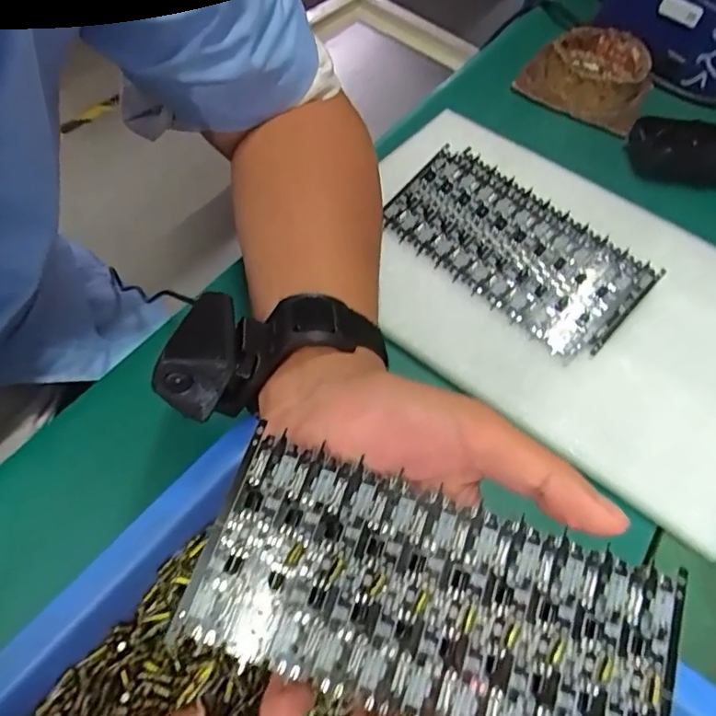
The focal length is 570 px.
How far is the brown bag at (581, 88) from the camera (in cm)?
52.0
